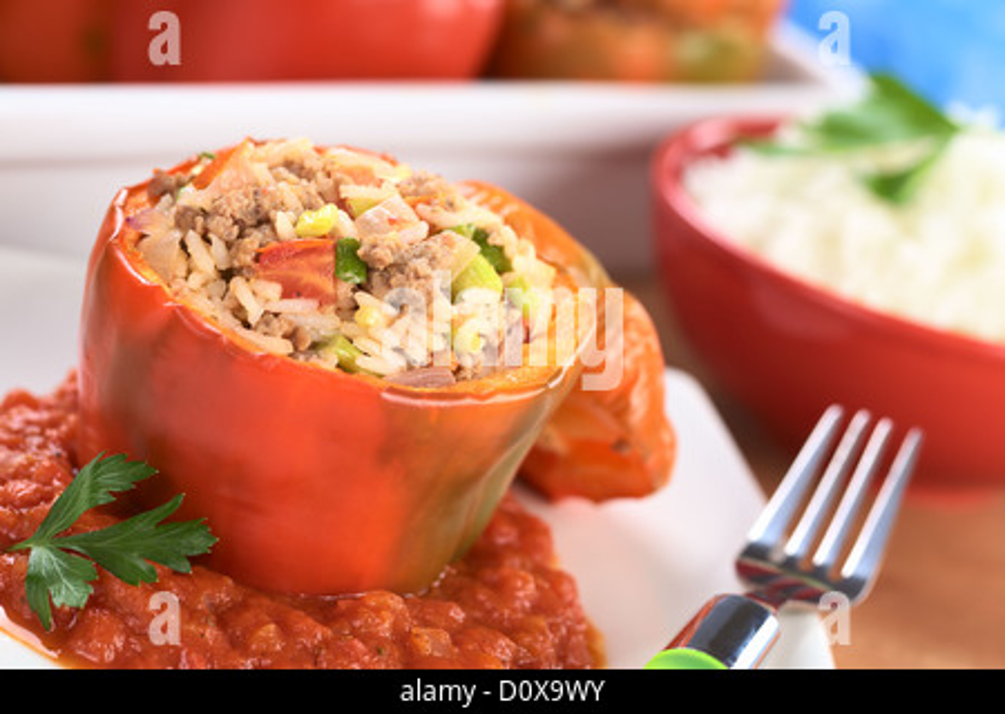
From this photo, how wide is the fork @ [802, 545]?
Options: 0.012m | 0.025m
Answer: 0.025m
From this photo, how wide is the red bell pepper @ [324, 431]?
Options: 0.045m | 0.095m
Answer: 0.095m
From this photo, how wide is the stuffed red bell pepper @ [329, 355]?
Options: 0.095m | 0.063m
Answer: 0.095m
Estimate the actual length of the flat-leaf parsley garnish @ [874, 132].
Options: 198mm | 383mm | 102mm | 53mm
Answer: 53mm
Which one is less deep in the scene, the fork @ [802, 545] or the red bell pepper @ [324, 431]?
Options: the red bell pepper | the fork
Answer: the red bell pepper
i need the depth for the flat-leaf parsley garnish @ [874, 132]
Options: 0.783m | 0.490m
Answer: 0.490m
